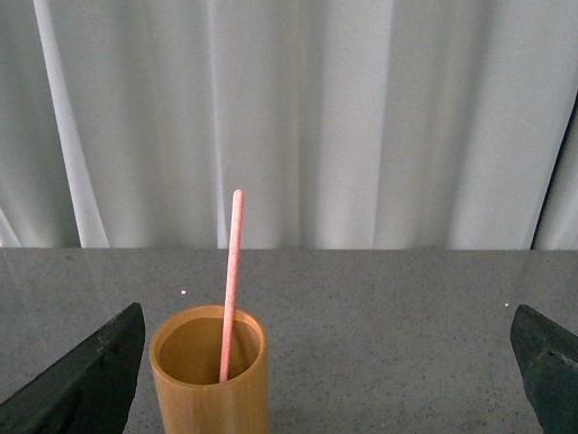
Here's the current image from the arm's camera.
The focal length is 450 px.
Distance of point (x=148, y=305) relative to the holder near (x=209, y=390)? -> 28.6 centimetres
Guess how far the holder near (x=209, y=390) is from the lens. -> 27.5 centimetres
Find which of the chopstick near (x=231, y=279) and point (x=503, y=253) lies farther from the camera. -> Point (x=503, y=253)
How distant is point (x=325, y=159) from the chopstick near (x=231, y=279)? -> 30.1 centimetres
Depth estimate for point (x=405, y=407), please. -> 41.2 centimetres
